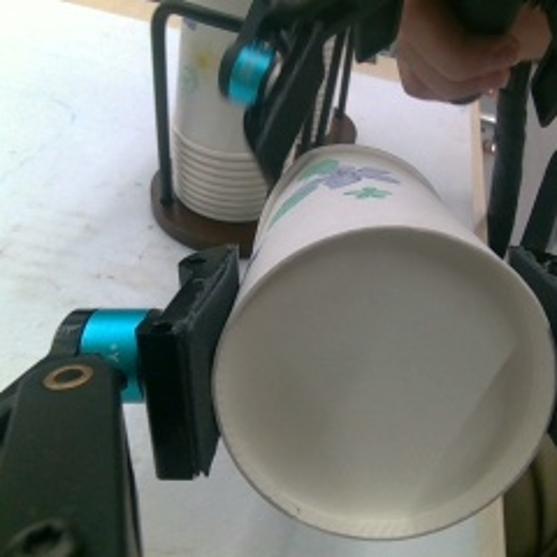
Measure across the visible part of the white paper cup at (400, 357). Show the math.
Actual size ≈ 5.4 cm
Edge pixels: (238, 304), (551, 406)
Size in the image = √((551 − 238)² + (406 − 304)²) = 329 px
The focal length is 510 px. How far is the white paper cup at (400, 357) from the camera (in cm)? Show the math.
Depth = focal length × actual size ÷ size in the image = 510 × 5.4 ÷ 329 = 8.4 cm
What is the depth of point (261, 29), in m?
0.14
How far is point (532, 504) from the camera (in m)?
0.33
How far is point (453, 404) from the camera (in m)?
0.08
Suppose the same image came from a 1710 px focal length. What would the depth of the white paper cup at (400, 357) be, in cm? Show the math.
Depth = focal length × actual size ÷ size in the image = 1710 × 5.4 ÷ 329 = 28.1 cm
